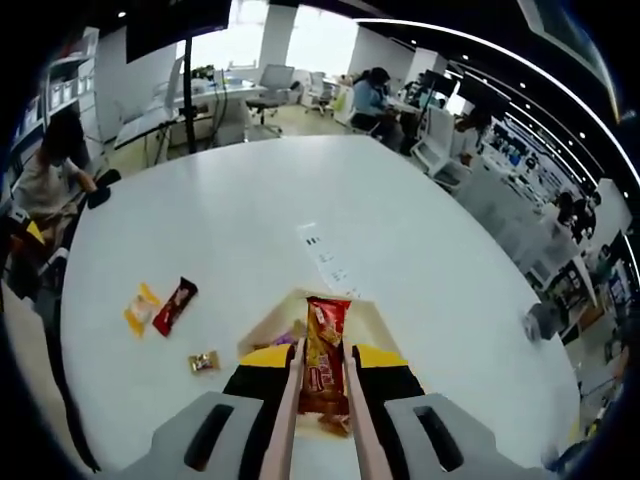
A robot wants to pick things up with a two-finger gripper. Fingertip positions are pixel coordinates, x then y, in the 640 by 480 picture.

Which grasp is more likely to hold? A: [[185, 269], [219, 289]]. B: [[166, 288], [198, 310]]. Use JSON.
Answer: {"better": "B", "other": "misses"}

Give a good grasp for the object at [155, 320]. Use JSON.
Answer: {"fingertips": [[165, 297], [188, 314]]}

